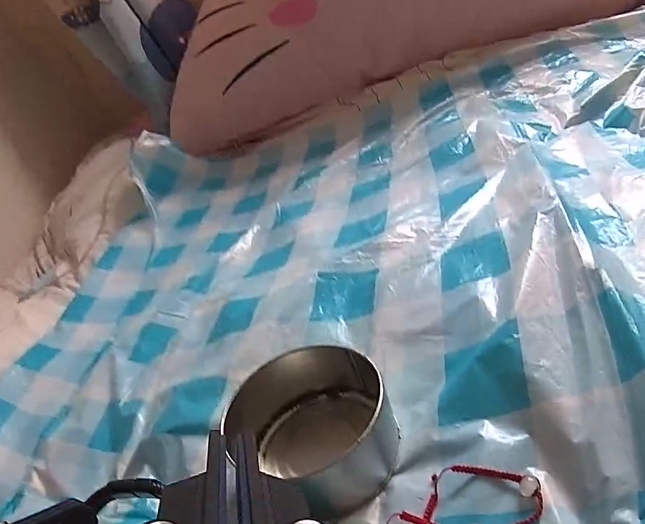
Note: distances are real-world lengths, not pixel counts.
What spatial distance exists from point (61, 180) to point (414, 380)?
42.09 inches

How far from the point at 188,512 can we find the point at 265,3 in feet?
3.038

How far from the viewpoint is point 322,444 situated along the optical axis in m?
0.266

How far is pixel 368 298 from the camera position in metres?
0.357

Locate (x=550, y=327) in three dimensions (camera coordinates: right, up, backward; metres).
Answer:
(0.136, -0.032, -0.236)

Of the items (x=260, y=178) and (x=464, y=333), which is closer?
(x=464, y=333)

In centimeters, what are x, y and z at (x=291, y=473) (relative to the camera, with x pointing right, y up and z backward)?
(-1.6, -13.0, -25.3)

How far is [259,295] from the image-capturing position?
0.424 meters

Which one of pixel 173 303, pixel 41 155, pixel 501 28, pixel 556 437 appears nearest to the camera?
pixel 556 437

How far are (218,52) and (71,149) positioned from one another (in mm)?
537

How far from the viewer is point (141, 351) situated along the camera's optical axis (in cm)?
44.1

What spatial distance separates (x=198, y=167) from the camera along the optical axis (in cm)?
86.2

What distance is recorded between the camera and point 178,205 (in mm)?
790

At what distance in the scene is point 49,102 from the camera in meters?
1.032

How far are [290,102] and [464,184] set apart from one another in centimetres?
55.0

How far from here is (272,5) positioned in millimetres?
793

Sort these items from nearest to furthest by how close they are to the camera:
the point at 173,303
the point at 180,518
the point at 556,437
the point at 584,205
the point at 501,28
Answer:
1. the point at 180,518
2. the point at 556,437
3. the point at 584,205
4. the point at 173,303
5. the point at 501,28

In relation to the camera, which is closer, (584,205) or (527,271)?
(527,271)

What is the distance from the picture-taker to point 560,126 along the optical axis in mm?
461

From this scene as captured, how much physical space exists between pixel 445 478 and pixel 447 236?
0.700 ft

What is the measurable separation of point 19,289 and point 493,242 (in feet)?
2.703

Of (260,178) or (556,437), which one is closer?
(556,437)

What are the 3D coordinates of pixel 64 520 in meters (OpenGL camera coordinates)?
(-0.117, -0.120, -0.156)
